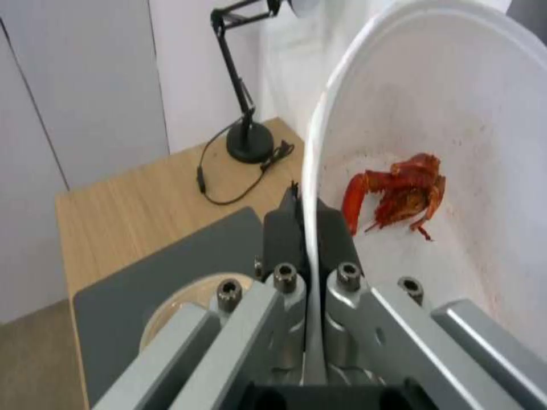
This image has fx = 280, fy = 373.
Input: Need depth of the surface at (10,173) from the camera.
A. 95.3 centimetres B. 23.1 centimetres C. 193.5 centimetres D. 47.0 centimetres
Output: A. 95.3 centimetres
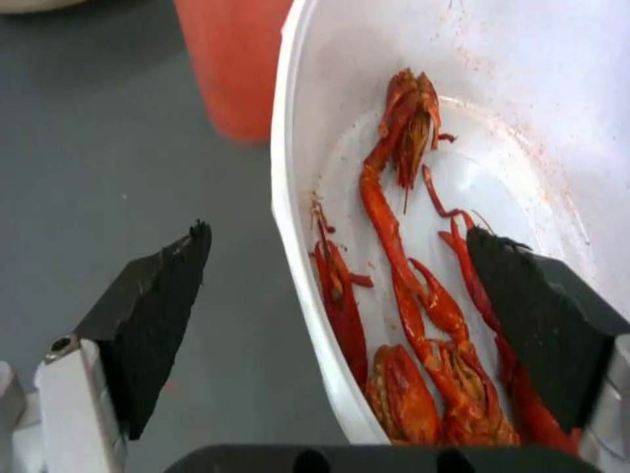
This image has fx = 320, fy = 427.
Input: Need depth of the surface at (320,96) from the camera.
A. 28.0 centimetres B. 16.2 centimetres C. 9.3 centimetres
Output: B. 16.2 centimetres
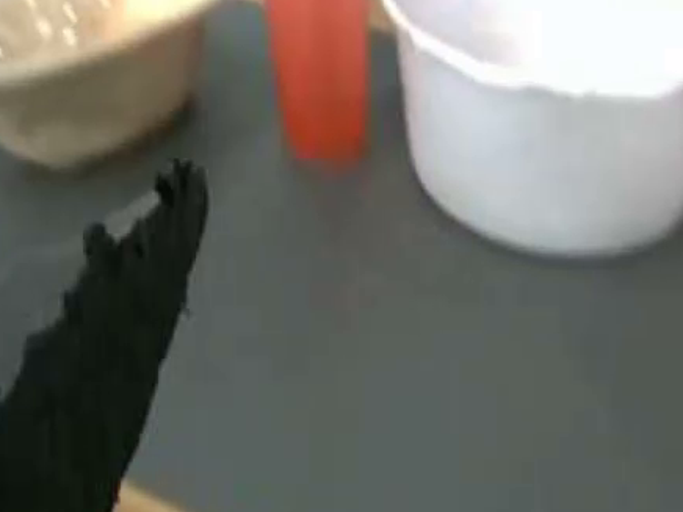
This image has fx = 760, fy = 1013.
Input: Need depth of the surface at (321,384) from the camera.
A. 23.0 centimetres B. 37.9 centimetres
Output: B. 37.9 centimetres
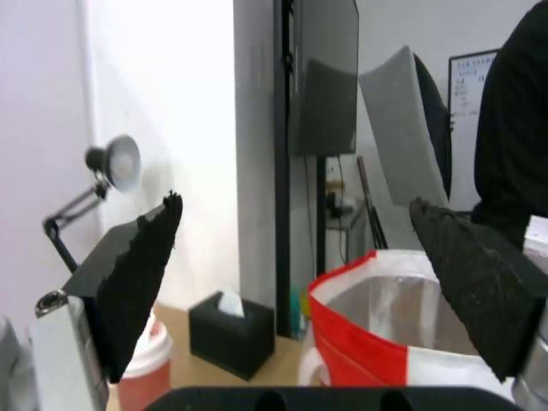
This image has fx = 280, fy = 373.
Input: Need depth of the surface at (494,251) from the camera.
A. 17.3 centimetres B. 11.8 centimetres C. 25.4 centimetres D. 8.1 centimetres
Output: D. 8.1 centimetres
